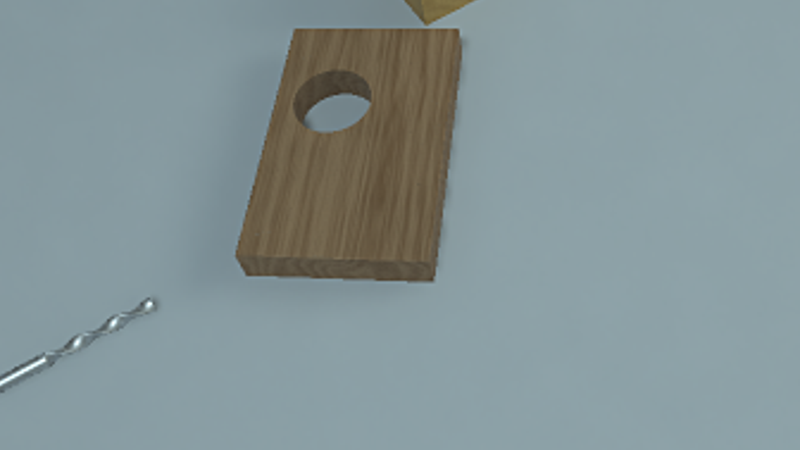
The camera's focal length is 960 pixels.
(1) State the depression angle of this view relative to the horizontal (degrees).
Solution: Around 57 degrees.
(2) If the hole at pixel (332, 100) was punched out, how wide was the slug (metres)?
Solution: Around 0.03 m.
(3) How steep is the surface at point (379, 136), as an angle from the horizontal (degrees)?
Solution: Around 0 degrees.
